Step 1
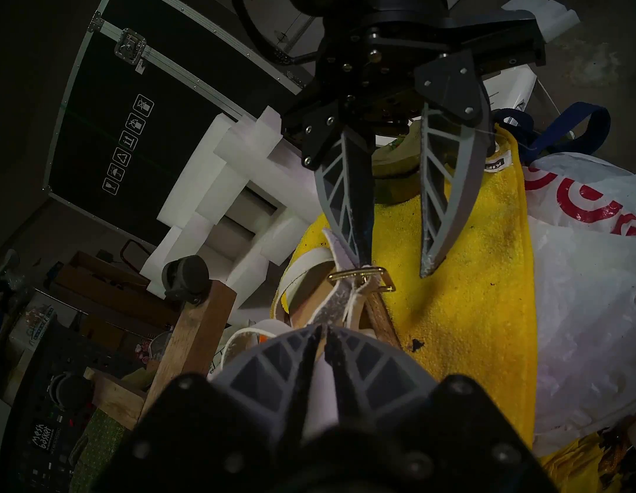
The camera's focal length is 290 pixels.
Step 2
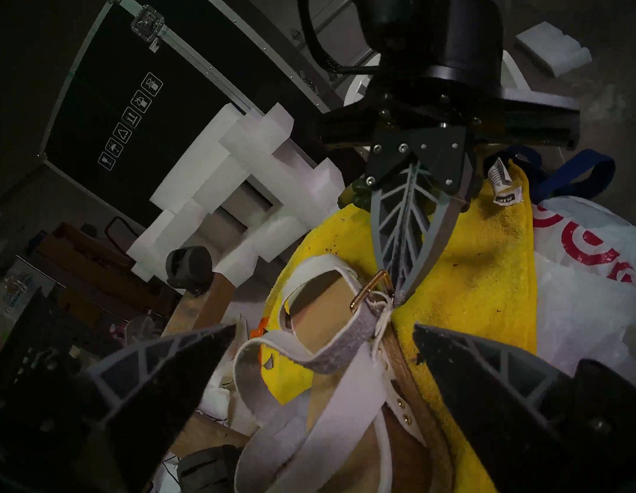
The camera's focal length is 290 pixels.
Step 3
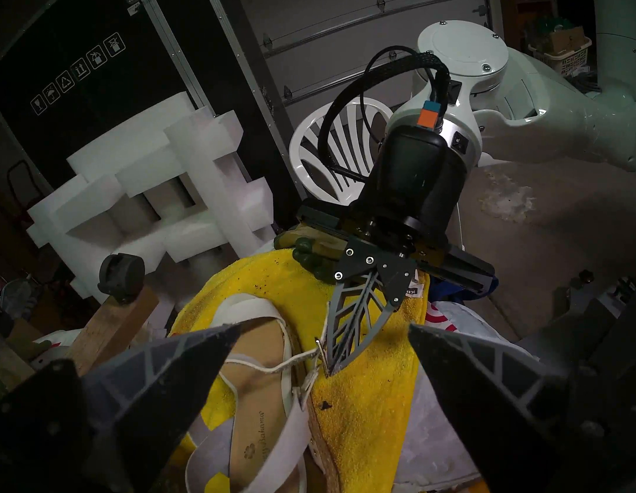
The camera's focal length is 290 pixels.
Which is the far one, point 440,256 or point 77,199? point 77,199
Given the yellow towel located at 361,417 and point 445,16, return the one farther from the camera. point 445,16
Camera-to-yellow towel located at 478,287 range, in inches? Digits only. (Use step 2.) 7.3
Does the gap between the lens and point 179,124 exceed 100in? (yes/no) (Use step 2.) No
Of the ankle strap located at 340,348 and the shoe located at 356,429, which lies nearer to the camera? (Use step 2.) shoe
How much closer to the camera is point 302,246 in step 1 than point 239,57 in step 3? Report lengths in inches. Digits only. 21.4
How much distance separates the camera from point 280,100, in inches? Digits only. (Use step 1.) 41.0
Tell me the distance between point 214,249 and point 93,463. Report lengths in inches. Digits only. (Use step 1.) 42.0
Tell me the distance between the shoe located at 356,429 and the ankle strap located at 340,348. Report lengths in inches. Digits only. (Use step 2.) 1.4
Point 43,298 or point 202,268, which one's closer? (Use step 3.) point 202,268
